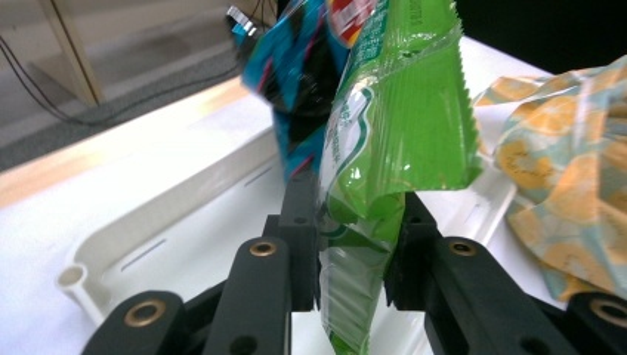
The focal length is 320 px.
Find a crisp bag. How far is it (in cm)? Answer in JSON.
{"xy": [562, 144], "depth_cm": 24.8}
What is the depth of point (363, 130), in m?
0.074
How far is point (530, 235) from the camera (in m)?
0.259
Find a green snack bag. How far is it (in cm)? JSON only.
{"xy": [401, 138], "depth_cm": 6.7}
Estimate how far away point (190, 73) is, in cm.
155.5
